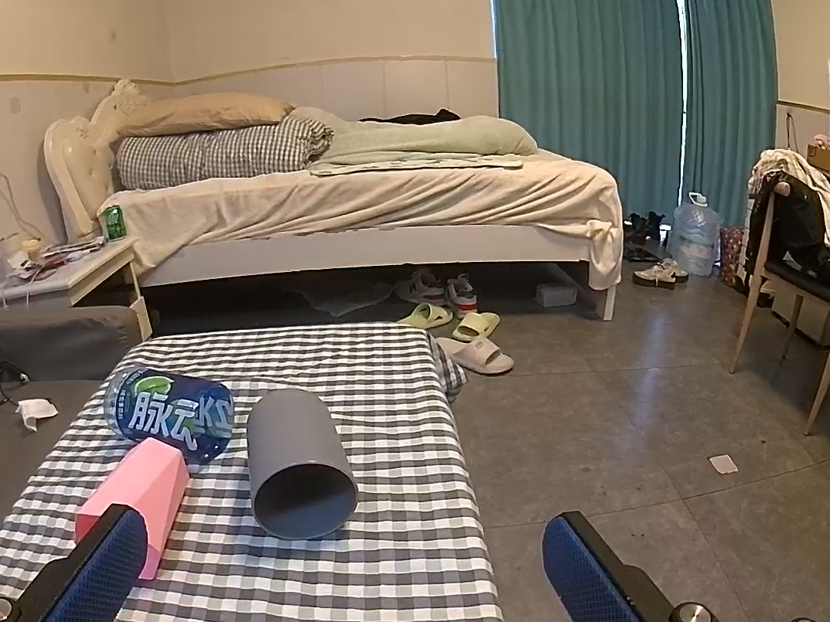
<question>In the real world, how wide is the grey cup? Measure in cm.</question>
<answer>approx. 6.4 centimetres</answer>
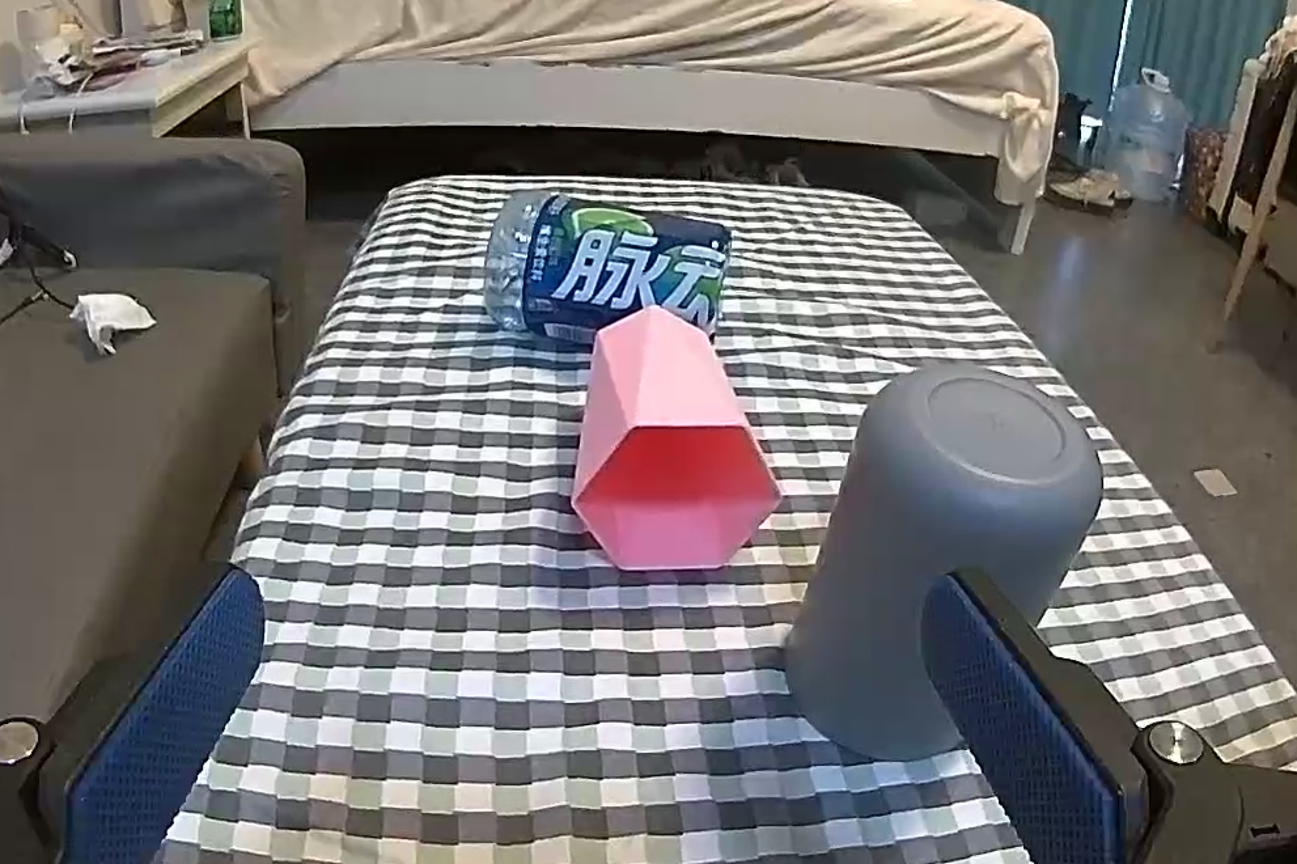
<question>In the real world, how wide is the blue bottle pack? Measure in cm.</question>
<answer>approx. 6.3 centimetres</answer>
